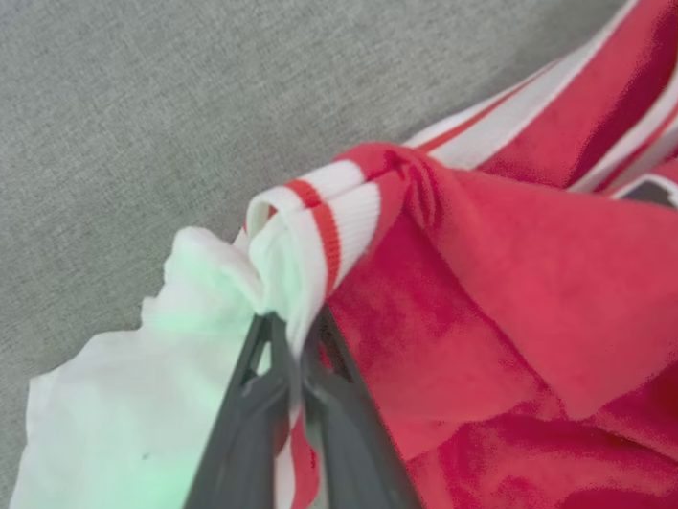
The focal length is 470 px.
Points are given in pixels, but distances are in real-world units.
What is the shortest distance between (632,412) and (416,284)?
71 millimetres

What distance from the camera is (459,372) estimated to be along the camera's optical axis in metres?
0.118

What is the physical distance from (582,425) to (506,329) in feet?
0.162

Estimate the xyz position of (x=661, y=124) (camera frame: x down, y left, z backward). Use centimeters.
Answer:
(-3.2, -7.8, -11.7)

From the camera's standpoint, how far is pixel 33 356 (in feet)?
0.532

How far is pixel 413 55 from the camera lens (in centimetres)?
14.2

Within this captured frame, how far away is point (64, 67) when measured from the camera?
0.153m

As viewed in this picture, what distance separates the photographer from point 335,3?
5.64 inches

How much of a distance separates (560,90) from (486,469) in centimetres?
10.3

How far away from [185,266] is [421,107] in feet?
0.276

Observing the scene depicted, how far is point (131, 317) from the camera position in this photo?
15.7 centimetres

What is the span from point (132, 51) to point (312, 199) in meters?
0.101

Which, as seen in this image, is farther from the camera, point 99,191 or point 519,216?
point 99,191

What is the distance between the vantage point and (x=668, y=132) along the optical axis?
0.385ft

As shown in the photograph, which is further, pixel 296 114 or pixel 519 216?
pixel 296 114

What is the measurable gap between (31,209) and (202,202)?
0.065 m

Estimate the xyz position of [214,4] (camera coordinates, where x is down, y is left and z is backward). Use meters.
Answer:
(-0.082, 0.041, -0.147)

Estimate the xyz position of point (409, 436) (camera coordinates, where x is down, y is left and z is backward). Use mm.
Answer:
(47, -18, -124)

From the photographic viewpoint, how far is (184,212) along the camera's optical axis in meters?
0.152

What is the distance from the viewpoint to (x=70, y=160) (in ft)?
0.505

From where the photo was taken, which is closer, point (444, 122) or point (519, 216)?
point (519, 216)
